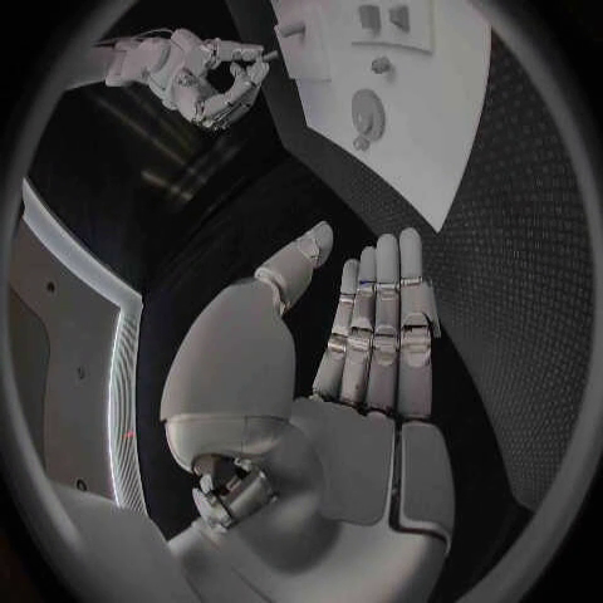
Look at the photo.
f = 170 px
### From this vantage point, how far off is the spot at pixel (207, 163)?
The depth is 116.7 centimetres.

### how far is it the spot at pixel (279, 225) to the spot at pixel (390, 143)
About 102.0 centimetres, straight-line.

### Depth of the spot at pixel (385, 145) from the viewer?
About 19.0 centimetres from the camera.

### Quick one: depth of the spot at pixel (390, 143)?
The spot at pixel (390, 143) sits about 17.9 centimetres away.

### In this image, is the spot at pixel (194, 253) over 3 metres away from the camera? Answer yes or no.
No

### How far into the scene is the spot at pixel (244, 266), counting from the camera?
Approximately 103.5 centimetres.

